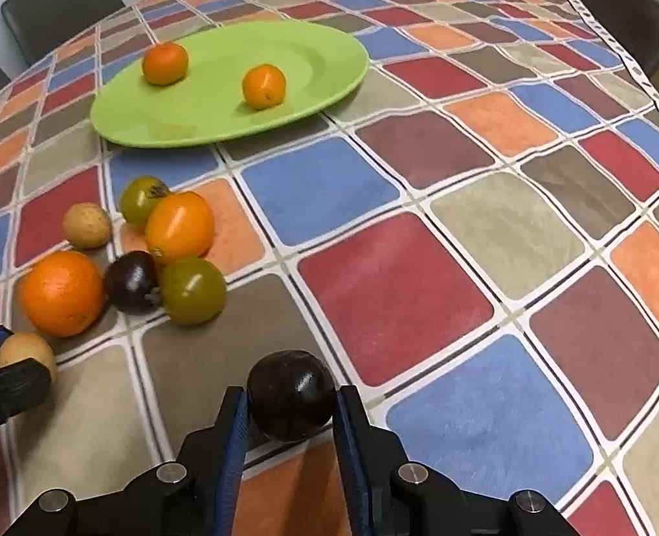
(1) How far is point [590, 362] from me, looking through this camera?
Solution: Somewhere near 14.5 cm.
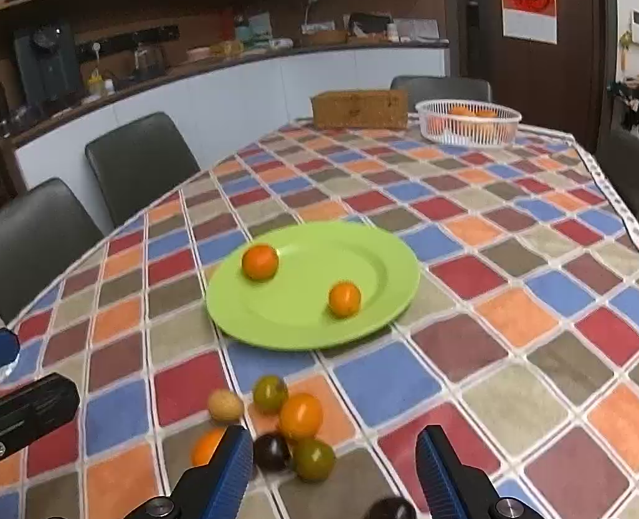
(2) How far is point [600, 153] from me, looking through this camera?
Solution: Somewhere near 70.4 cm.
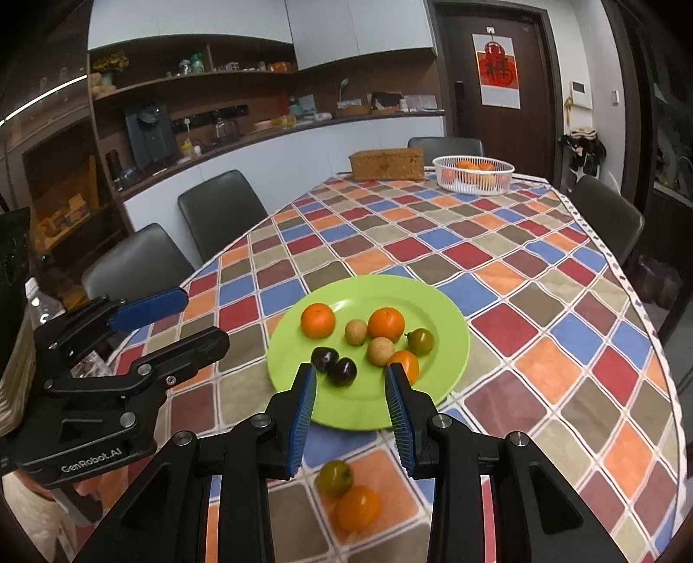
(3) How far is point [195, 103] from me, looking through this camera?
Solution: Somewhere near 110.4 cm.
